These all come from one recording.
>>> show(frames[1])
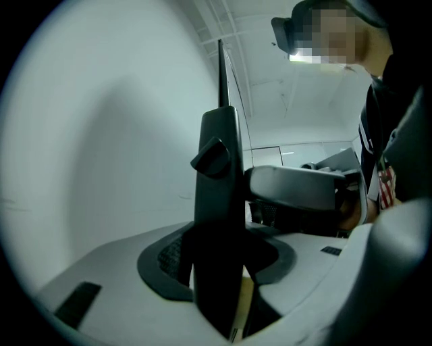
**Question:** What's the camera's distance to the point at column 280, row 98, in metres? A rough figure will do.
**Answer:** ~2.00 m

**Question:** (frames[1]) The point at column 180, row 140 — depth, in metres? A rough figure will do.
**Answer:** ~0.52 m

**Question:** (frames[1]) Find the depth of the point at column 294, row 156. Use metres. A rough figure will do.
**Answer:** ~2.02 m

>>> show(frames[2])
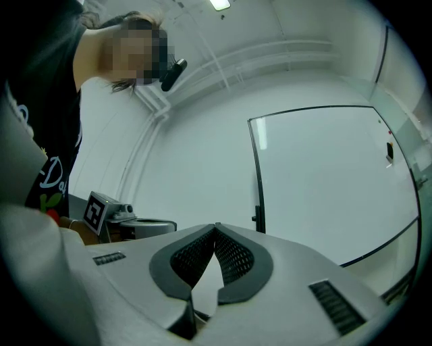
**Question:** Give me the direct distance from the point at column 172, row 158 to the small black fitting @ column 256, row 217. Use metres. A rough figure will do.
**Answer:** ~1.28 m

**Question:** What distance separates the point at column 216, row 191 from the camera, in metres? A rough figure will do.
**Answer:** ~0.88 m

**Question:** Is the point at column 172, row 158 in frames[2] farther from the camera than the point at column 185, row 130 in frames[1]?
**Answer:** yep

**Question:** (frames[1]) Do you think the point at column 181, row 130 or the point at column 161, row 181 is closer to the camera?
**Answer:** the point at column 161, row 181

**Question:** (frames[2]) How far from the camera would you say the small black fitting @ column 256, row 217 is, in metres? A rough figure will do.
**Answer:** ~0.37 m

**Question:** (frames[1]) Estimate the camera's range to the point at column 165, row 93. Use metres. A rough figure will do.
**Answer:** ~0.42 m

